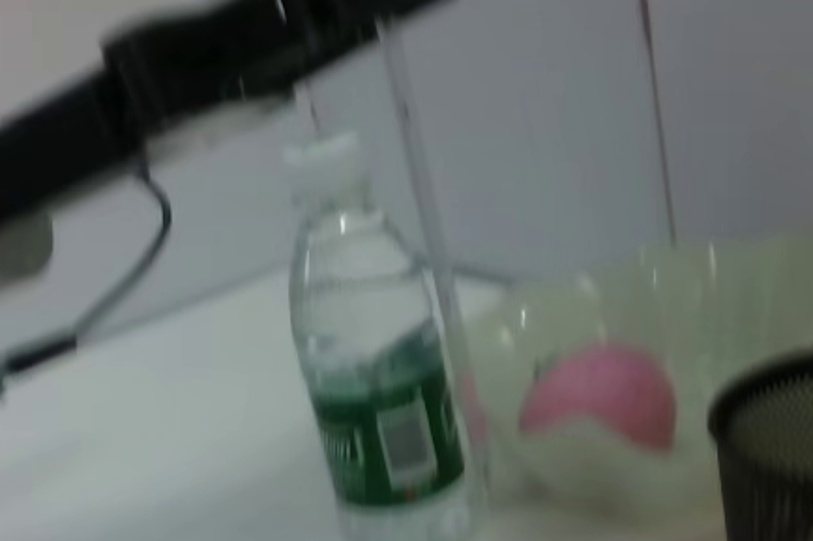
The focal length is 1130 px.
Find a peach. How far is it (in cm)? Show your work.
Pixel: (598, 397)
Edge pixels: (534, 381), (675, 402)
Size in the image = √((675 - 534)² + (402 - 381)²) = 143 px
Real size ≈ 5.9 cm
Depth = focal length · real size / size in the image = 1130 · 5.9 / 143 = 46.6 cm
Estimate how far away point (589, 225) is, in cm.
69.2
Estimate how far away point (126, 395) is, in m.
0.795
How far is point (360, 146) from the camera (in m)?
0.432
